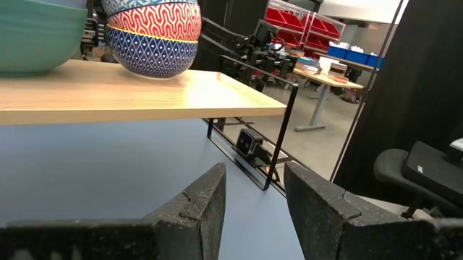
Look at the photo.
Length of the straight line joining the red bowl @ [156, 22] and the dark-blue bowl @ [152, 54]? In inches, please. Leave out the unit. 1.6
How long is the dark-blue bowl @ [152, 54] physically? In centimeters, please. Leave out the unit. 10.7
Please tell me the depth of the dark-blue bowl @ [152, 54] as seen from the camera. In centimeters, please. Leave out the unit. 30.4
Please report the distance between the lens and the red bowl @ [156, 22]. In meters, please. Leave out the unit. 0.285
